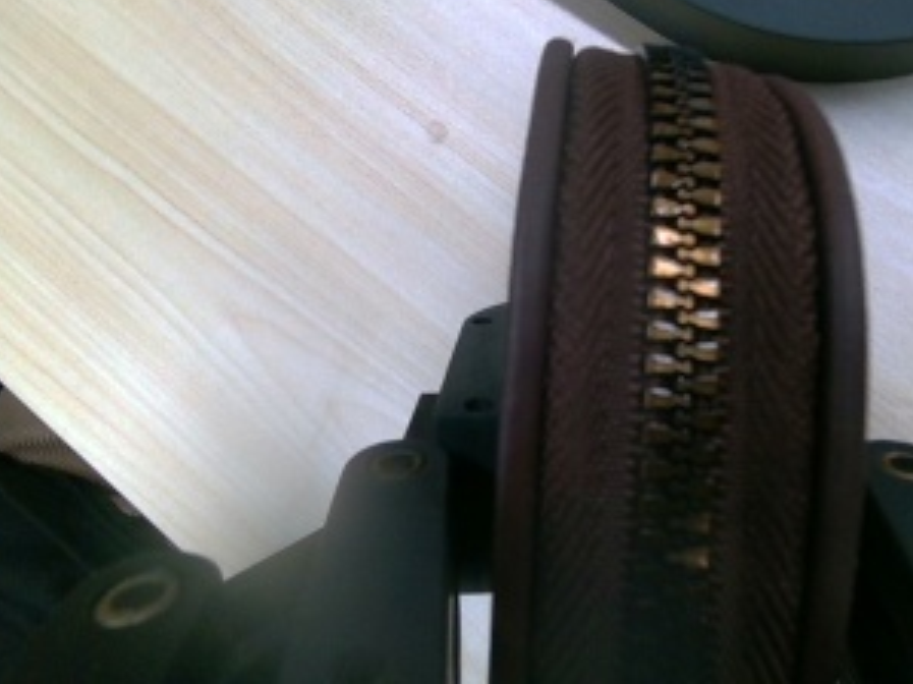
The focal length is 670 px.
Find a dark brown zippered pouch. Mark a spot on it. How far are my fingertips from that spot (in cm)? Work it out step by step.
Where the fingertips would meet: at (604, 355), depth ≈ 11.2 cm
Dark brown zippered pouch: at (679, 447), depth ≈ 6.1 cm
Ahead = object depth − fingertip depth = 6.1 − 11.2 = -5.1 cm
Right of the fingertips ≈ 0.3 cm
Down from the fingertips ≈ 0.6 cm
Total distance = √(ahead² + right² + down²) = √((-5.1)² + 0.3² + 0.6²) = 5.1 cm
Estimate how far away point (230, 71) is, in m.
0.192
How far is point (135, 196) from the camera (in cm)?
20.3
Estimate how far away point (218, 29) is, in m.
0.192
